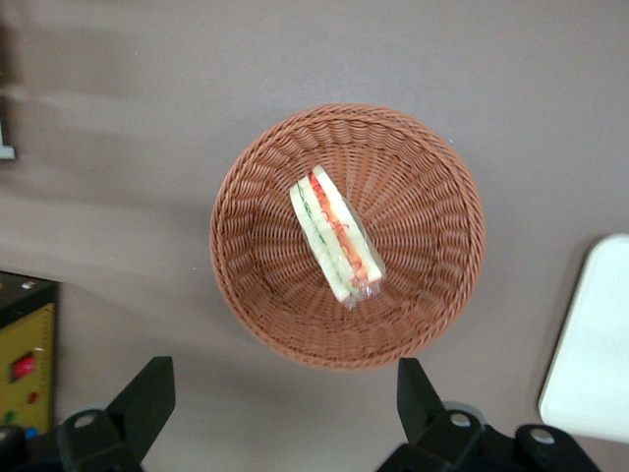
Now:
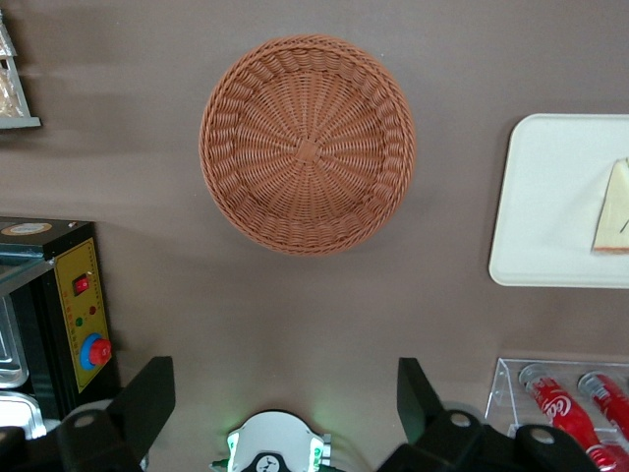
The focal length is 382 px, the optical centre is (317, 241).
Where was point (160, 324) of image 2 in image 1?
hidden
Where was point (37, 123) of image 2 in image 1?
[11, 155]
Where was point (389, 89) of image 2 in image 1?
[462, 186]
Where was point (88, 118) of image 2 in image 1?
[77, 158]
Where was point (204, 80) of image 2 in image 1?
[231, 135]
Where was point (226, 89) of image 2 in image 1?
[259, 154]
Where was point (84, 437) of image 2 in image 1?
on the gripper
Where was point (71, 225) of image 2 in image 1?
[27, 287]
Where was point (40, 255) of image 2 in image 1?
out of view
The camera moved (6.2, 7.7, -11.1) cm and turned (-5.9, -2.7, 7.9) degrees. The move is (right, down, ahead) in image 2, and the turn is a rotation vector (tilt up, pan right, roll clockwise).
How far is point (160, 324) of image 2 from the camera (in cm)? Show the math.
Match in image 1: hidden, so can't triangulate
Depth ≈ 67.9 cm
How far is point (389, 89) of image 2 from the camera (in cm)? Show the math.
Match in image 1: (462, 186)
Lens distortion: small
Corrected for the turn = (462, 186) rotated by (5.9, 2.7, -7.9) degrees = (474, 122)
Parallax in x = 474 - 389 = 85 px
Pixels from centre = 474 - 317 = 157 px
Depth = (focal length × move right - pixels from centre × move ahead) / parallax = (382 × 6.2 - 157 × (-11.1)) / 85 = (2368.4 - (-1742.7)) / 85 = 4111.1 / 85 = 48.4 cm
